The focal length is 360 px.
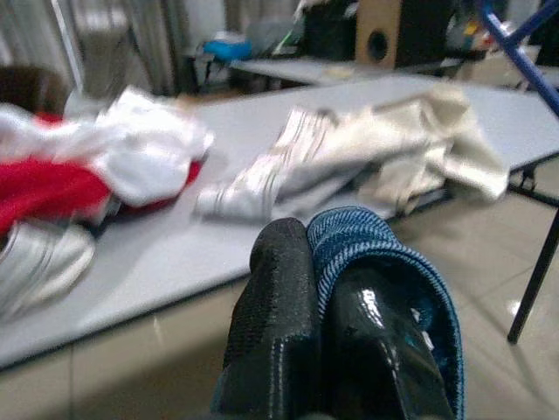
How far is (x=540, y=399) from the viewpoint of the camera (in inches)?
37.00

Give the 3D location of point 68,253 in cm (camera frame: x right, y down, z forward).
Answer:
(-17.2, 3.4, 28.5)

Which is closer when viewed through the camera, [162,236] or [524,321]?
[162,236]

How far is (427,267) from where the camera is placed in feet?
0.219

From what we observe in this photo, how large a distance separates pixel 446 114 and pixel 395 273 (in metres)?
0.533

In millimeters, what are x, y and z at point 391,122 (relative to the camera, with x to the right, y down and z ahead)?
(169, -137, 545)

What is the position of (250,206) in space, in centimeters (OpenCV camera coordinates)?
(-3.3, -0.5, 37.8)

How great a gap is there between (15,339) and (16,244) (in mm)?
67

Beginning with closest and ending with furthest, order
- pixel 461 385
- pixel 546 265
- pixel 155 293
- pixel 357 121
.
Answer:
pixel 461 385 < pixel 155 293 < pixel 357 121 < pixel 546 265

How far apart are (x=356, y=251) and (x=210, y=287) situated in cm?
24.9

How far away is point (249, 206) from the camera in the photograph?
1.240 ft

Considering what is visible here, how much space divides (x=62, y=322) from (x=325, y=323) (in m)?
0.271

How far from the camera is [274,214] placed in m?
0.383

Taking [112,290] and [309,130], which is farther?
[309,130]

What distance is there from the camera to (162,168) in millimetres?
389

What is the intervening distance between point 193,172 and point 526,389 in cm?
107.0

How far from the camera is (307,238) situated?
0.268 ft

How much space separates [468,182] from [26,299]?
0.459m

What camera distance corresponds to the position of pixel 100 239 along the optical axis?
35.8cm

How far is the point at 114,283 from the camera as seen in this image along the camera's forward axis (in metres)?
0.300

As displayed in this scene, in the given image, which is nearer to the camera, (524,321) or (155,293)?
(155,293)

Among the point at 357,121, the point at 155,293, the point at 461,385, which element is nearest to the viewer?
the point at 461,385

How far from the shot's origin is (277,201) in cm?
39.0
